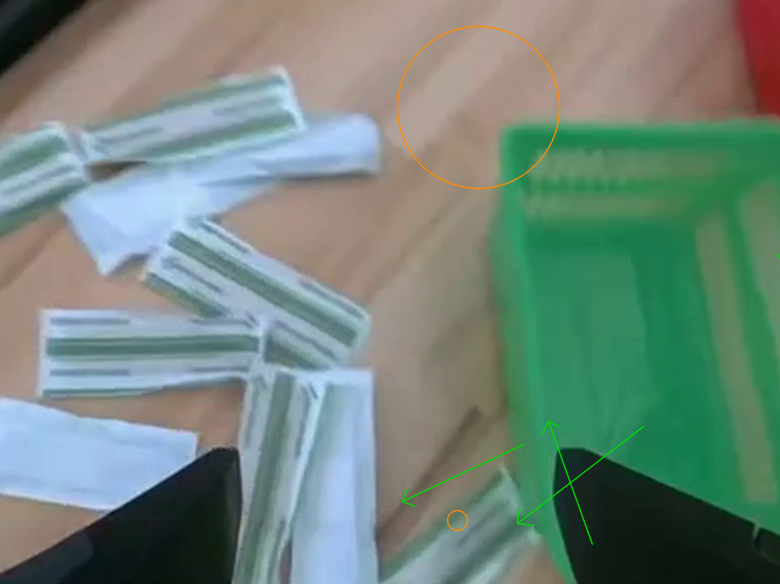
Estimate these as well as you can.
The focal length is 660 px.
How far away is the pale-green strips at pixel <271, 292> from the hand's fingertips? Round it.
The distance separating the pale-green strips at pixel <271, 292> from the fingertips is 16 cm.
